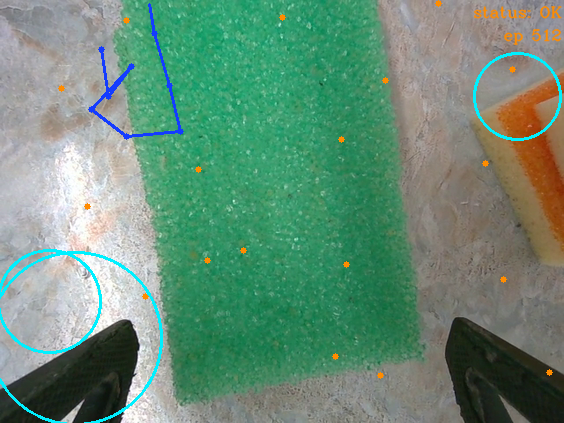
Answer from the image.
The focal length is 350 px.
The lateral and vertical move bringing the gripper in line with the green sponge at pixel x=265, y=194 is 1.0 centimetres to the left and 2.4 centimetres up.
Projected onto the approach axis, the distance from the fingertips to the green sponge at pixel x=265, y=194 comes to 4.5 centimetres.
